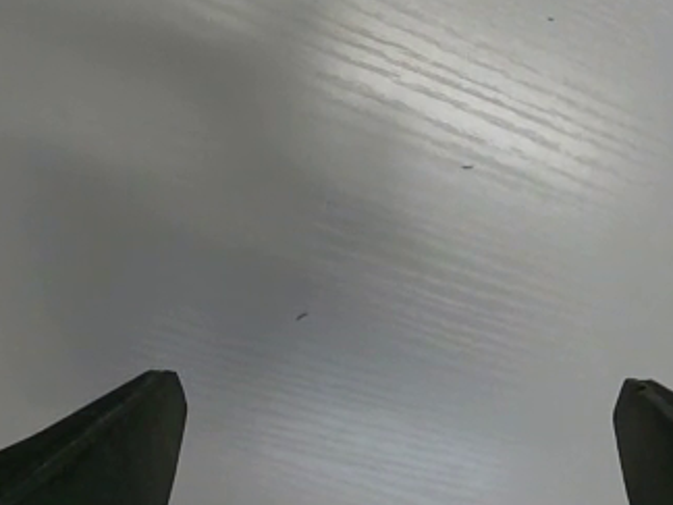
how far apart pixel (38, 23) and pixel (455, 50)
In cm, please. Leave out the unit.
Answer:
11.3
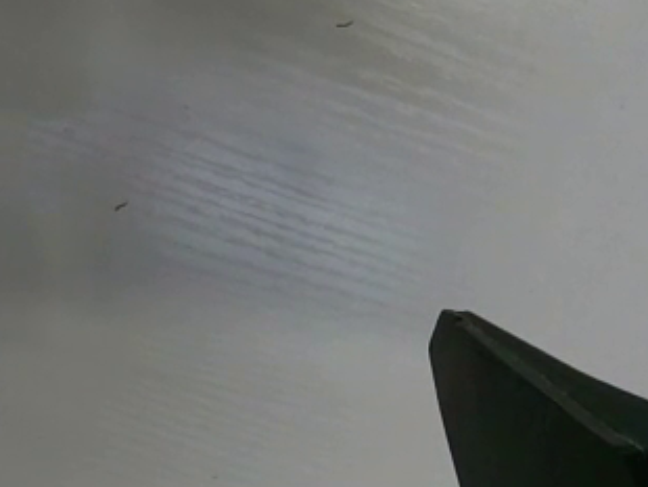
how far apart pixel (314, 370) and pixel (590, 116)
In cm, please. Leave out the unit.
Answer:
9.4
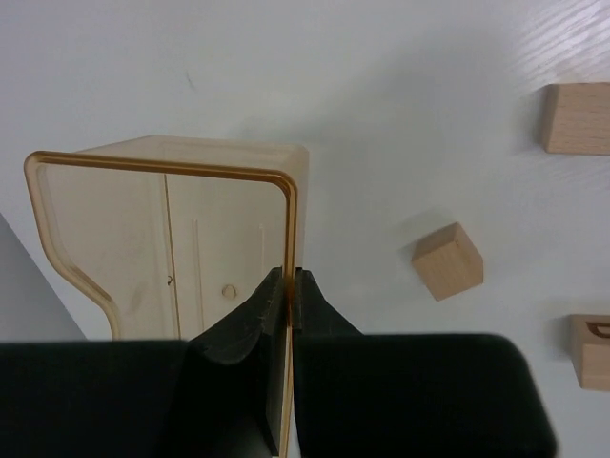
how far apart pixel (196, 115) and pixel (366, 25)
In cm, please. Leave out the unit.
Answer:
13.5
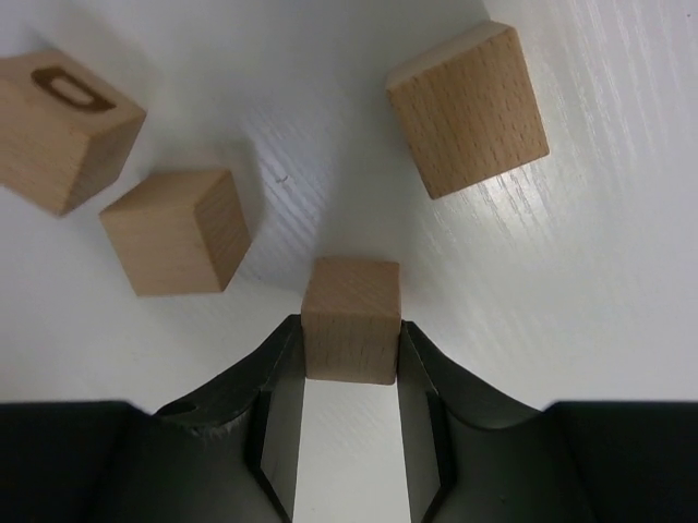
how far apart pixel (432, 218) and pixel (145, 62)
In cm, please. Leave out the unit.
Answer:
9.8
